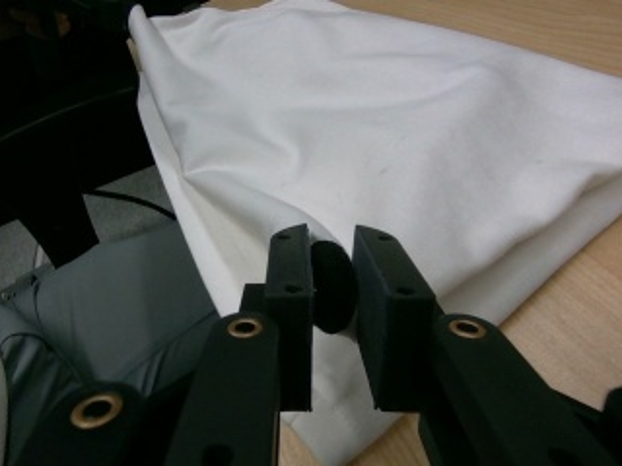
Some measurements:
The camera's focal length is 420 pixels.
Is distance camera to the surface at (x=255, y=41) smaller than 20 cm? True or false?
False.
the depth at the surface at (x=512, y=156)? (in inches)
Approx. 6.4 in.
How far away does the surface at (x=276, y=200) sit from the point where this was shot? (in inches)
Approx. 6.6 in.
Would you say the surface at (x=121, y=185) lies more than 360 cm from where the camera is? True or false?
False.
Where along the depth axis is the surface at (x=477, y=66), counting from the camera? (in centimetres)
Approx. 19.7 cm.
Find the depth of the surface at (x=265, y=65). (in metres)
Approx. 0.267 m.
